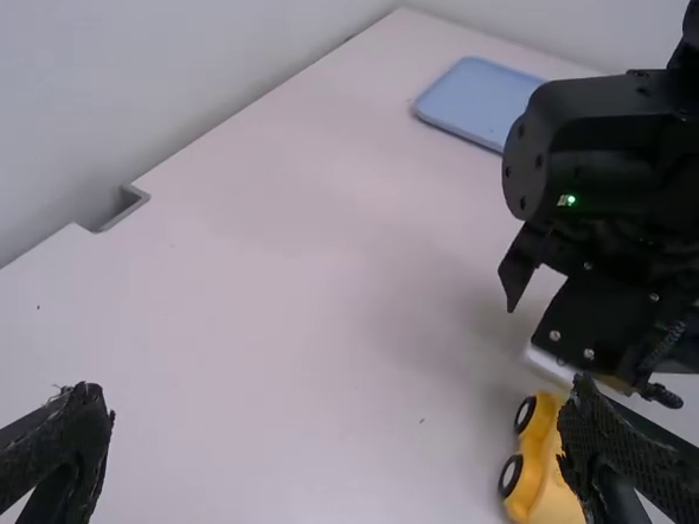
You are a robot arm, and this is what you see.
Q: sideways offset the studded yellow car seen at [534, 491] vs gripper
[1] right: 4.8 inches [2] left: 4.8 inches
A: 1
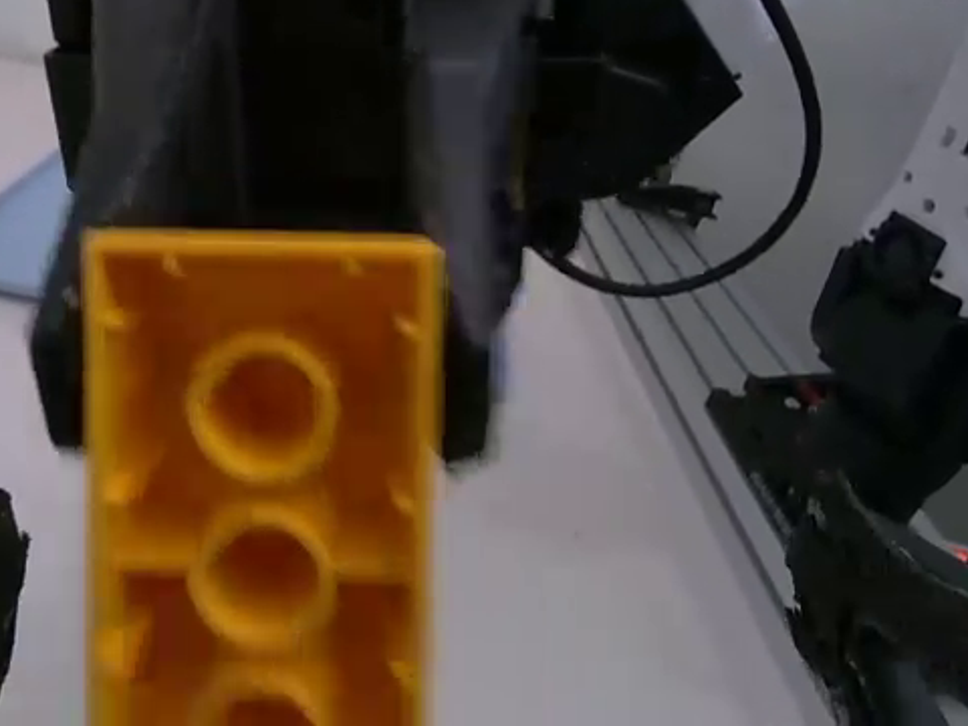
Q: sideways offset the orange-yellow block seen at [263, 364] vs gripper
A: left: 0.5 inches
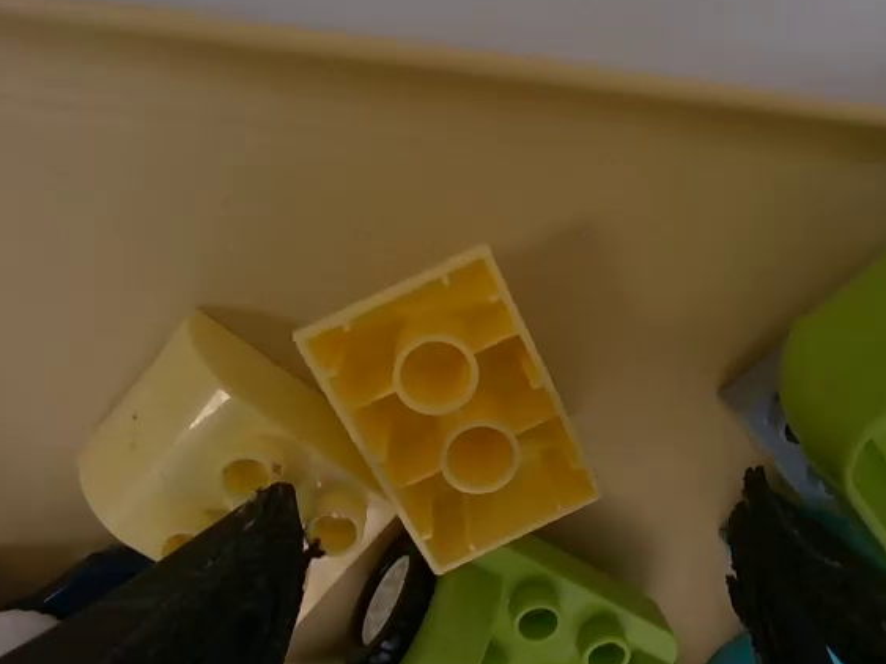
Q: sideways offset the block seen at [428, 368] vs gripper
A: left: 0.6 inches
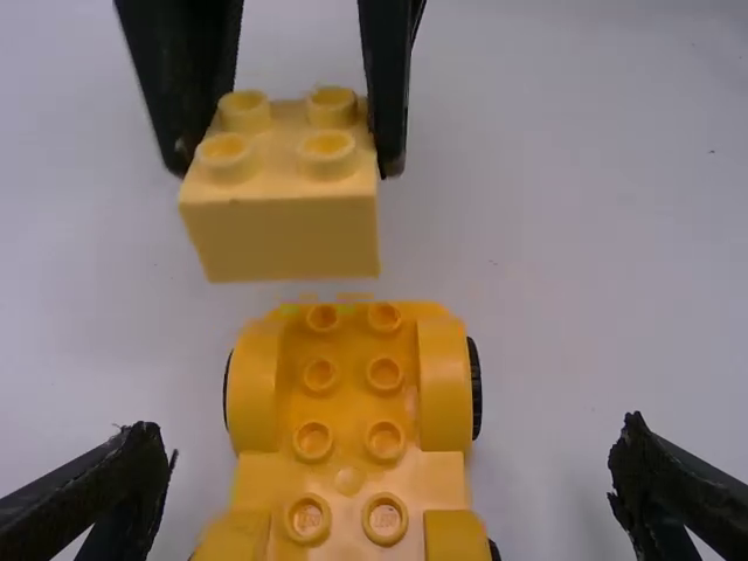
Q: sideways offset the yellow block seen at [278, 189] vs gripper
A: left: 0.7 inches
